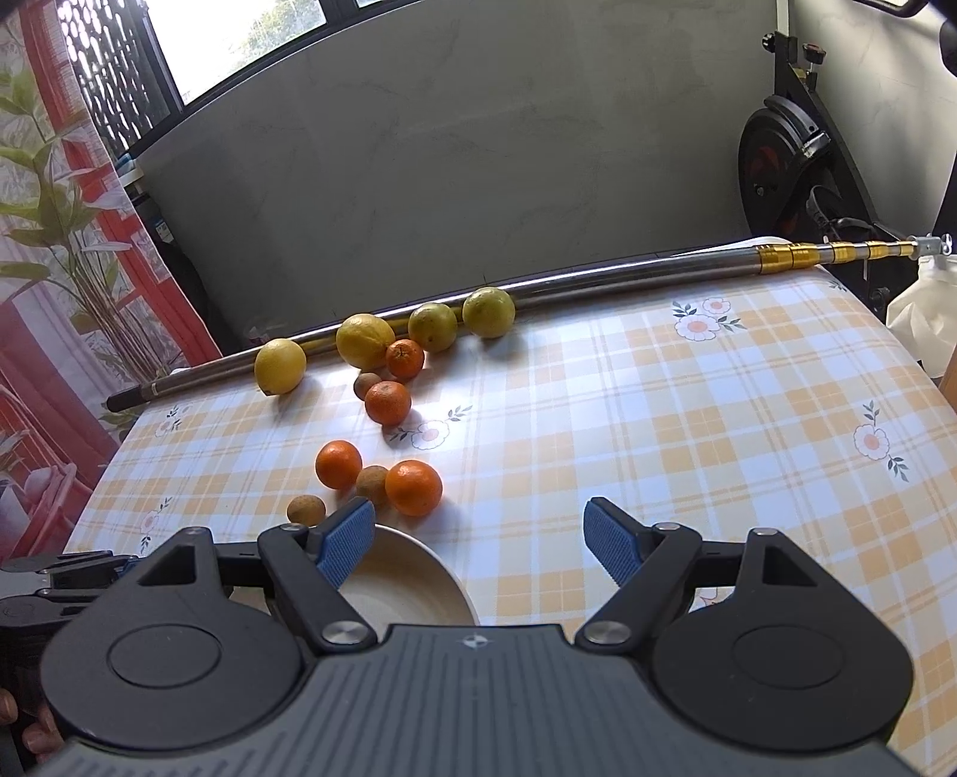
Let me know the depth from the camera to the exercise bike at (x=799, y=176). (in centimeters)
Roughly 70.9 centimeters
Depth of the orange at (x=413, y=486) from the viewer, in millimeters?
Roughly 275 millimeters
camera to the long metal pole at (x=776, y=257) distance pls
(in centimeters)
Roughly 35.5 centimeters
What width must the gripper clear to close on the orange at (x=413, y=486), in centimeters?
Roughly 3.8 centimeters
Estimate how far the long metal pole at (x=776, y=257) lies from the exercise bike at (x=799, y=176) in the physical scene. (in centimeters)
Roughly 65.3 centimeters
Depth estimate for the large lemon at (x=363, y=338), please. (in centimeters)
Roughly 40.0 centimeters
